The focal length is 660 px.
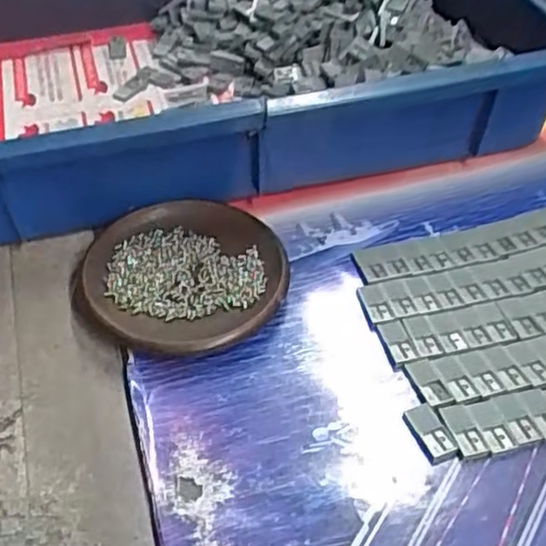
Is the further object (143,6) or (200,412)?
(143,6)

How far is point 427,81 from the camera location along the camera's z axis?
38.5 cm

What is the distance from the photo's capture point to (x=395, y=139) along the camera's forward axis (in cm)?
41.7

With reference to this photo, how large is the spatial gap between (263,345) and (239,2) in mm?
320

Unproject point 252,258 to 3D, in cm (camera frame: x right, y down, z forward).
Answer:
(-1.2, -0.8, 37.6)

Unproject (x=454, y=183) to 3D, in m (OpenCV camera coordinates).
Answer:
(0.120, -0.059, 0.448)

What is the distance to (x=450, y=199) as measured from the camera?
0.43 metres

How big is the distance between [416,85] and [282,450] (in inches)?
8.60

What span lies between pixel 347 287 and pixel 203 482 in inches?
5.59

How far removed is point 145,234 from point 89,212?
39 millimetres

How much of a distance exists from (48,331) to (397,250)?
207mm

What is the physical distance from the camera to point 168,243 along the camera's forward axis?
1.266 feet

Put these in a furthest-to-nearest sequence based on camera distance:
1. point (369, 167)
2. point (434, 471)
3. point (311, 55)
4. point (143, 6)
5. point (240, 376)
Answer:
point (143, 6) → point (311, 55) → point (369, 167) → point (240, 376) → point (434, 471)

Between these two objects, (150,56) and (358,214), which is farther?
(150,56)

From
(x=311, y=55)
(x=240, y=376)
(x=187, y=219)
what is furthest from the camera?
(x=311, y=55)

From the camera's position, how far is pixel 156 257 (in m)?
0.38

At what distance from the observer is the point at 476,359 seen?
0.34 m

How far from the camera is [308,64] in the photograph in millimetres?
503

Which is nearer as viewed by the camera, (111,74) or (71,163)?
(71,163)

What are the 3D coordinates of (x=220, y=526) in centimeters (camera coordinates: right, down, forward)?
(-2.3, 11.0, 27.5)

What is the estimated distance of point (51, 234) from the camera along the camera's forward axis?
1.317ft

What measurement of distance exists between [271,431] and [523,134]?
27.2 cm

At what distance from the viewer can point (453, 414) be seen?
0.32 meters
